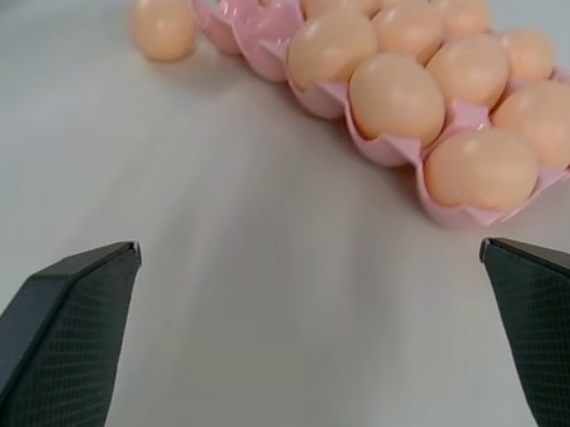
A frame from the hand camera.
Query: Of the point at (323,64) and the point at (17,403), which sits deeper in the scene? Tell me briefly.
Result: The point at (323,64), it's more distant.
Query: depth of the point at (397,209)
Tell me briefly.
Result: The point at (397,209) sits about 24.6 cm away.
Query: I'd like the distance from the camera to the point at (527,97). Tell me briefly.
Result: Estimated at 23.0 cm.
